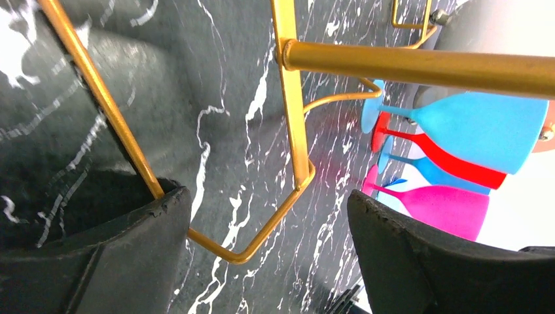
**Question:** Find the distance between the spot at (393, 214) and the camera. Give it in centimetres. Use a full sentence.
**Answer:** Along the camera's viewing axis, the spot at (393, 214) is 10.3 centimetres out.

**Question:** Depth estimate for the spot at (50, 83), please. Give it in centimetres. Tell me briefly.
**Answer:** The spot at (50, 83) sits 9.0 centimetres from the camera.

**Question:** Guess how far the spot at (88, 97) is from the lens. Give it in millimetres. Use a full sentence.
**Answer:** The camera is separated from the spot at (88, 97) by 100 millimetres.

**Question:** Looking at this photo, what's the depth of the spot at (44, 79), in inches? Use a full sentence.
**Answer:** The spot at (44, 79) lies at roughly 3.5 inches from the camera.

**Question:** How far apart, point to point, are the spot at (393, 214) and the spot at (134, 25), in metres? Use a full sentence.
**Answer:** The direct distance between the spot at (393, 214) and the spot at (134, 25) works out to 0.120 metres.

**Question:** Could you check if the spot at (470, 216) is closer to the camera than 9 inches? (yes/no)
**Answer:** no

